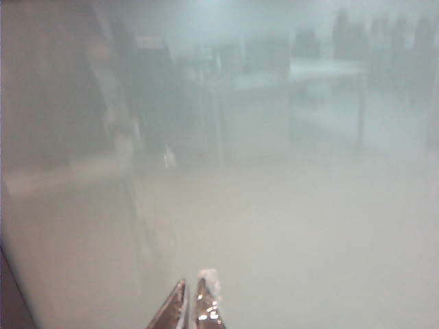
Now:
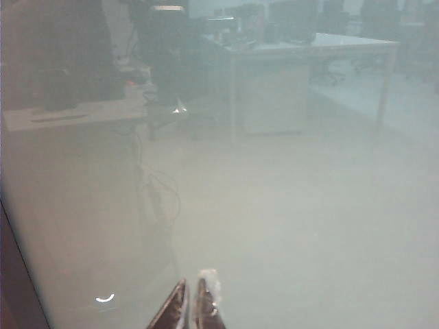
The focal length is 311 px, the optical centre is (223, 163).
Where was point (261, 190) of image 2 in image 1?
[244, 259]
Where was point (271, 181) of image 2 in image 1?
[252, 251]
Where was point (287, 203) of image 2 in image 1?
[268, 267]
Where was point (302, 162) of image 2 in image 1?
[276, 234]
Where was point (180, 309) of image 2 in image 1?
on the gripper
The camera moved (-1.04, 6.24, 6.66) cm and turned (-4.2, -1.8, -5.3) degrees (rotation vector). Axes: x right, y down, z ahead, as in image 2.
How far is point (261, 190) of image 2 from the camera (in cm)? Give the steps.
In image 1: (244, 259)
Lens distortion: small
Without the rotation = (244, 259) rotated by (4.2, 1.8, 5.3) degrees = (246, 237)
Shift in y = 237 − 190 = 47 px
Pixels from centre = 237 − 163 = 74 px
Depth = (focal length × move down − pixels from centre × move ahead) ÷ shift = (311 × 6.24 − 74 × 6.66) ÷ 47 = (1940.64 − 492.84) ÷ 47 = 1447.8 ÷ 47 = 30.8 cm
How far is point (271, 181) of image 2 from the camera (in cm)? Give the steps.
In image 1: (252, 251)
Lens distortion: small
Without the rotation = (252, 251) rotated by (4.2, 1.8, 5.3) degrees = (254, 230)
Shift in y = 230 − 181 = 49 px
Pixels from centre = 230 − 163 = 67 px
Depth = (focal length × move down − pixels from centre × move ahead) ÷ shift = (311 × 6.24 − 67 × 6.66) ÷ 49 = (1940.64 − 446.22) ÷ 49 = 1494.42 ÷ 49 = 30.5 cm
